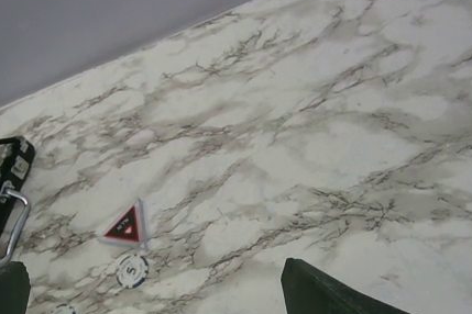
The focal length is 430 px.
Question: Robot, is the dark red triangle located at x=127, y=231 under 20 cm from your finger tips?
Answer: No

